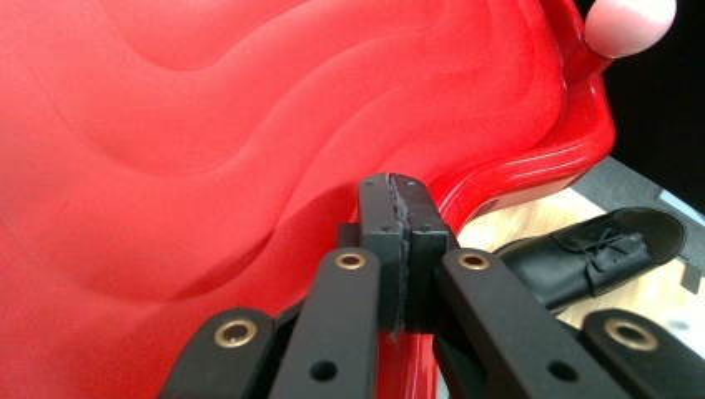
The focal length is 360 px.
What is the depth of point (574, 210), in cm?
54.7
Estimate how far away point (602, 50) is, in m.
0.156
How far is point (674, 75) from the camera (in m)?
1.060
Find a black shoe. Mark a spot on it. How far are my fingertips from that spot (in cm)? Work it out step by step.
Where the fingertips would meet: at (384, 205), depth: about 11.2 cm
Black shoe: at (576, 261), depth: about 41.3 cm
Forward = object depth - fingertip depth = 41.3 - 11.2 = 30.1 cm
Right of the fingertips: about 24.7 cm
Down from the fingertips: about 7.0 cm
Straight-line distance = sqrt(forward^2 + right^2 + down^2) = sqrt(30.1^2 + 24.7^2 + 7.0^2) = 39.6 cm
